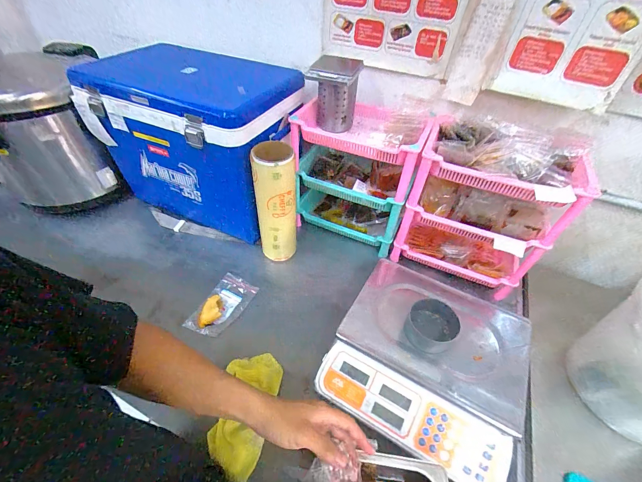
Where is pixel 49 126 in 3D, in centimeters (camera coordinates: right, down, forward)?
(-69.6, -29.3, 73.8)

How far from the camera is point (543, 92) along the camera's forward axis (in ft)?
1.944

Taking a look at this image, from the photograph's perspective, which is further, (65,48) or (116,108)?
(65,48)

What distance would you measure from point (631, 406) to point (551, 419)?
146mm

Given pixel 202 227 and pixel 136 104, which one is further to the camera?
pixel 202 227

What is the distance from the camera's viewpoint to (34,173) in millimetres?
790

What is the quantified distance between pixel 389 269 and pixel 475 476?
14.73 inches

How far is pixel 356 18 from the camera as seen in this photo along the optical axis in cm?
68.4

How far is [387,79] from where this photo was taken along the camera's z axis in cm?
73.5

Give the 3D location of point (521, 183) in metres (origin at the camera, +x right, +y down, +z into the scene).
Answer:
(0.369, -0.107, 0.543)

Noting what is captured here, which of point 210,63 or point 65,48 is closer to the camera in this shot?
point 210,63

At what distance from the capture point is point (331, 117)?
0.704 meters

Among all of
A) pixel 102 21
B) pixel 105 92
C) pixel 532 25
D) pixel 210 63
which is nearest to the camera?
pixel 532 25

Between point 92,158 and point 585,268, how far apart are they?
142.1 centimetres

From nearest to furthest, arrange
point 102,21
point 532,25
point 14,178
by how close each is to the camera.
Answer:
point 532,25 < point 14,178 < point 102,21

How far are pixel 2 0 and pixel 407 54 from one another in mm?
1348

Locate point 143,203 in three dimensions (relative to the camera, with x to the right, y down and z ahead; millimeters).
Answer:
(-546, -116, 894)

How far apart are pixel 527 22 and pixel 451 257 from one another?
0.501 meters

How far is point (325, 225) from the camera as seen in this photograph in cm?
85.8

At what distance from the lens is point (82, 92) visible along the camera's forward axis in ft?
2.175

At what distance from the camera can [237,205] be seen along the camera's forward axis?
75.1cm

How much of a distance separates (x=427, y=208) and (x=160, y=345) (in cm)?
61.3

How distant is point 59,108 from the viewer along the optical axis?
2.358ft
